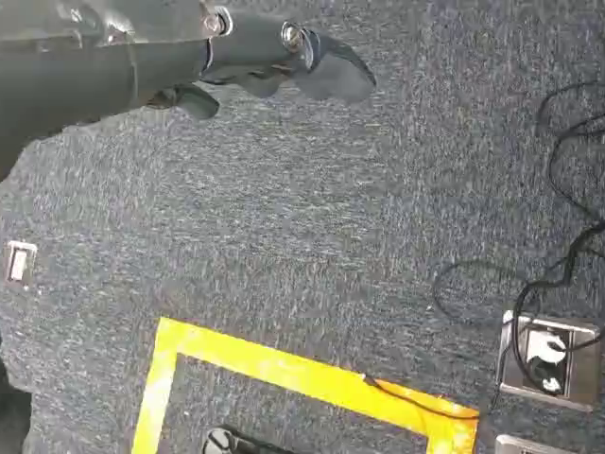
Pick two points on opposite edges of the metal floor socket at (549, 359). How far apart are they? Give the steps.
True size ~ 11.0 cm
Opposite edges: (544, 400), (556, 319)
Apparent size = sqrt((556 - 544)**2 + (400 - 319)**2) = 82 px
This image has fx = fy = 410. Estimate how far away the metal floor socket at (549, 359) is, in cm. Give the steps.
Distance from the camera = focal length * true size / apparent size = 410 * 11.0 / 82 = 55.0 cm
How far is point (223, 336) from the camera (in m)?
0.75
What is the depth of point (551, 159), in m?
0.58
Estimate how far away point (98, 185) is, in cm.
94.5
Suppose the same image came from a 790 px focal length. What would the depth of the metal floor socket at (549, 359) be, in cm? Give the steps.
Distance from the camera = focal length * true size / apparent size = 790 * 11.0 / 82 = 106.0 cm
